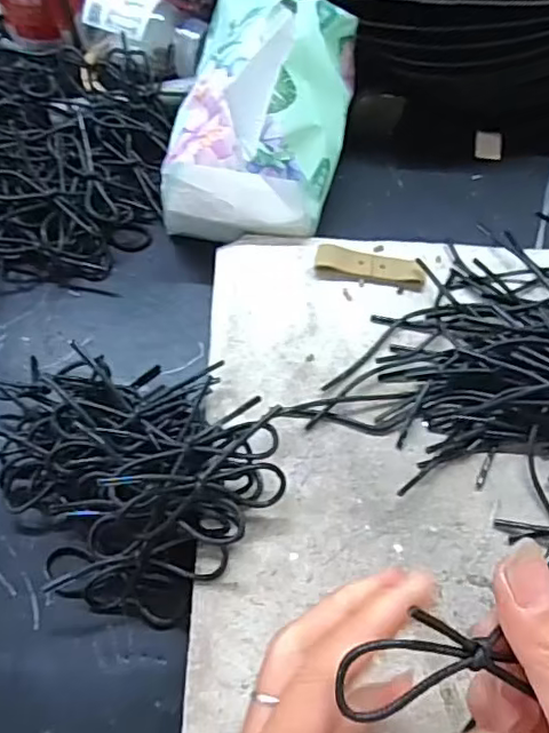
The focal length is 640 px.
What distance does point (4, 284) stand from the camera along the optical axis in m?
0.388

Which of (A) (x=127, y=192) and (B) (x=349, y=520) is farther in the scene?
(A) (x=127, y=192)

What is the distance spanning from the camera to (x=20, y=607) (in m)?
0.295

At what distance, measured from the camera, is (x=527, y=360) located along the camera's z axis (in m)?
0.307

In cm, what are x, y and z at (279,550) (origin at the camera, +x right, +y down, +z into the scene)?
(0.2, 8.1, 28.4)

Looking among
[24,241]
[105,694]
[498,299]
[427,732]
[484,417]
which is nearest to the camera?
[427,732]

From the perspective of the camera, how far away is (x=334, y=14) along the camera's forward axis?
377 millimetres

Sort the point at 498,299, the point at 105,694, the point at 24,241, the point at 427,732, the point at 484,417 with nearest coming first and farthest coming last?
1. the point at 427,732
2. the point at 105,694
3. the point at 484,417
4. the point at 498,299
5. the point at 24,241

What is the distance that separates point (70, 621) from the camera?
292 mm

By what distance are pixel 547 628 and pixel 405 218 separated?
29.2cm

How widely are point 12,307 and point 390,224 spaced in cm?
23.9

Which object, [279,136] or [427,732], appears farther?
[279,136]

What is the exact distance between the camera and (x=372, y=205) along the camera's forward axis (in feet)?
1.384

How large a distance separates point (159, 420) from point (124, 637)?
0.098 metres

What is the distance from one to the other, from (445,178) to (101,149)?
229 millimetres

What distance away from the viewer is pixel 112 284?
394 mm

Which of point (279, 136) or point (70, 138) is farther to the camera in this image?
point (70, 138)

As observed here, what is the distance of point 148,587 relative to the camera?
29.7cm

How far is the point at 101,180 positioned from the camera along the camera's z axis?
1.304 feet

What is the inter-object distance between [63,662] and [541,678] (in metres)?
0.201

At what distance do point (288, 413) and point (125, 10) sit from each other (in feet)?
1.011

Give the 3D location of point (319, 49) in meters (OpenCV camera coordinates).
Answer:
(0.026, -0.179, 0.362)

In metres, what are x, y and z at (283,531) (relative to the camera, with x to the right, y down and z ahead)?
(0.004, 0.074, 0.289)
